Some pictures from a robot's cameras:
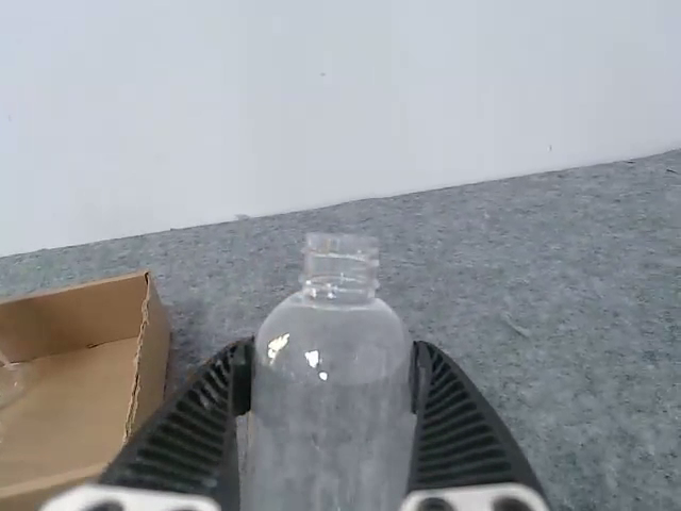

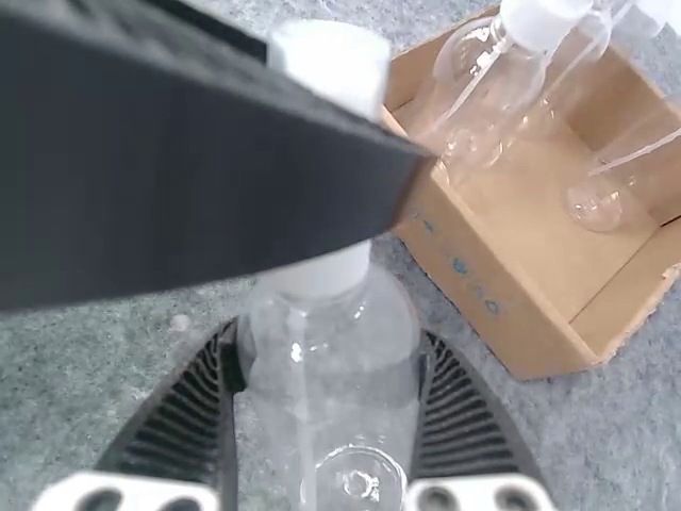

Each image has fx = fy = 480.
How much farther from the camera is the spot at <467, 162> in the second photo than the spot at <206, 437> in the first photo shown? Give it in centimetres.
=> 17.2 centimetres
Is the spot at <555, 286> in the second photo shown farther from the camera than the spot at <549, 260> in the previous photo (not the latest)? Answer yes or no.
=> No
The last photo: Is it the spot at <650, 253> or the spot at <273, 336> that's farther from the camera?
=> The spot at <650, 253>
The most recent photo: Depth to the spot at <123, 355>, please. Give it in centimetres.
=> 20.3 centimetres
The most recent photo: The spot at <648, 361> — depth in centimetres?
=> 25.3 centimetres
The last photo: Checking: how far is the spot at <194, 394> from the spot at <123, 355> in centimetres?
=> 11.7 centimetres
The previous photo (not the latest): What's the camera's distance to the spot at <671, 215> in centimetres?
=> 35.4 centimetres
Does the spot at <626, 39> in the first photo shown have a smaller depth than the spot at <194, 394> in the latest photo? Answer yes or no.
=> No
